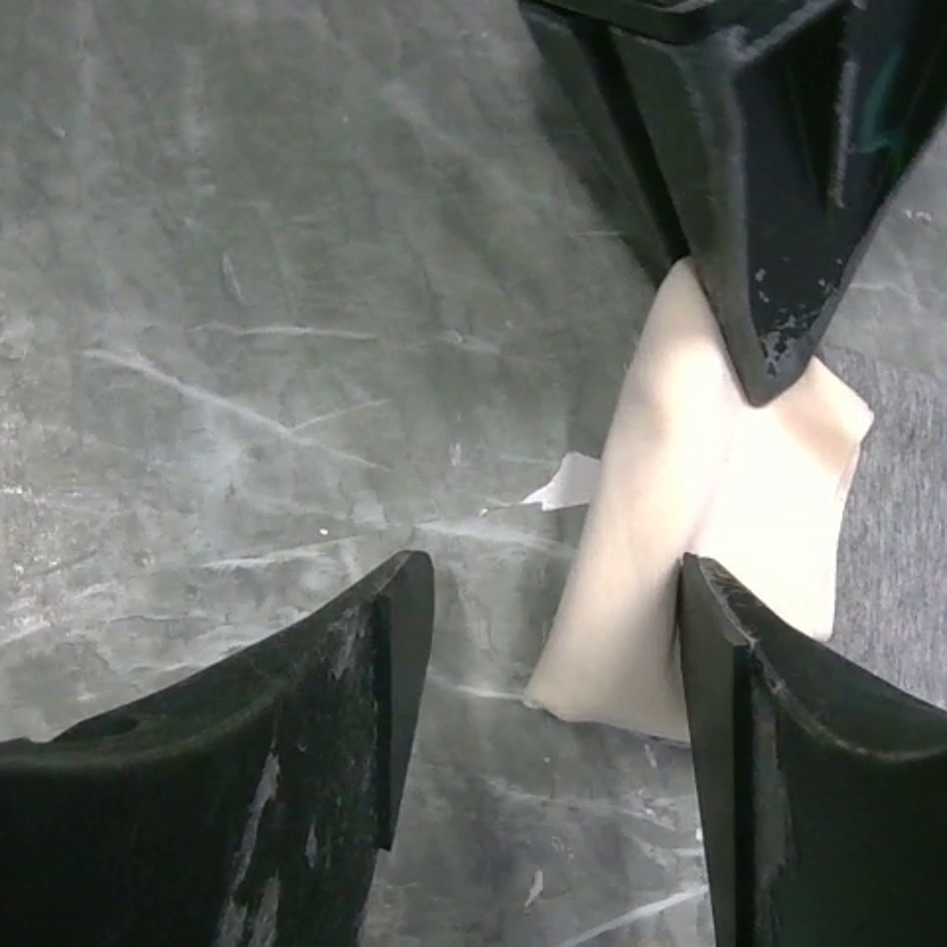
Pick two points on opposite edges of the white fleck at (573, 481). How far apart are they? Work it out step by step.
True size ≈ 1.5 cm
Edges: (545, 510), (597, 458)
Apparent size = sqrt((597 - 545)^2 + (510 - 458)^2) = 74 px
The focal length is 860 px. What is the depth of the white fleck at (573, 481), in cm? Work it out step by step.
Distance from the camera = focal length * true size / apparent size = 860 * 1.5 / 74 = 17.4 cm
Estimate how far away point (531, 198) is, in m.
0.18
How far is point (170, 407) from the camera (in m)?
0.15
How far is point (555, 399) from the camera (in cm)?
17.0
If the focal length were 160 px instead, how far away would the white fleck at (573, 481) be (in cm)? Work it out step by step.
Distance from the camera = focal length * true size / apparent size = 160 * 1.5 / 74 = 3.2 cm
